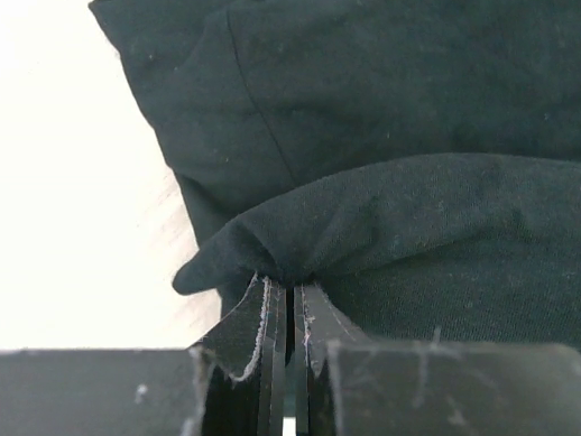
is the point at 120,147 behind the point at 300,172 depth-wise yes
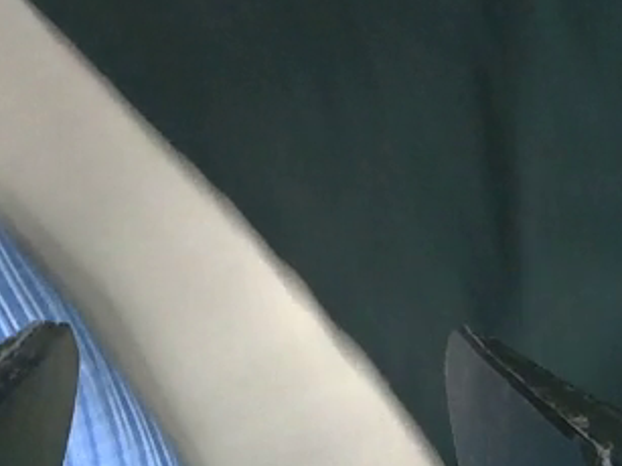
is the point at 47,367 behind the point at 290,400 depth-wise no
